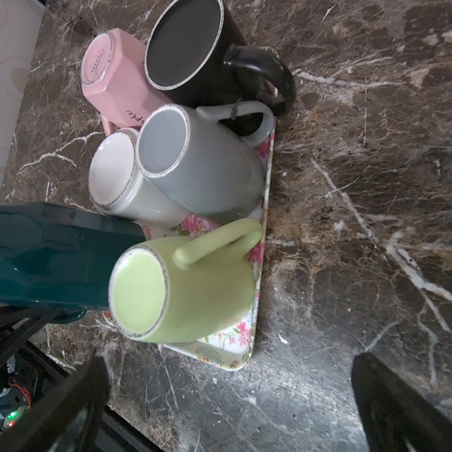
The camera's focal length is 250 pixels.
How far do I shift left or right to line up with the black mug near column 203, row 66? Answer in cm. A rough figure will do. 2cm left.
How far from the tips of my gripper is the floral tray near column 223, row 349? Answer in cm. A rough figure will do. Roughly 16cm.
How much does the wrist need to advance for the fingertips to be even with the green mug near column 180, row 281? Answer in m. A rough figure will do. Roughly 0.07m.
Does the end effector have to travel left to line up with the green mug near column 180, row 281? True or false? True.
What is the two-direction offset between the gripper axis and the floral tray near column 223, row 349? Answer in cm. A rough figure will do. 1cm left and 12cm down.
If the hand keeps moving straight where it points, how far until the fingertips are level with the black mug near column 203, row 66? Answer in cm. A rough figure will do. Roughly 15cm.
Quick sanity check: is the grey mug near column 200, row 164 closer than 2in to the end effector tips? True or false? False.
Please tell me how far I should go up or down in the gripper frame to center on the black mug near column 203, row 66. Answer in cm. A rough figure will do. 10cm up.
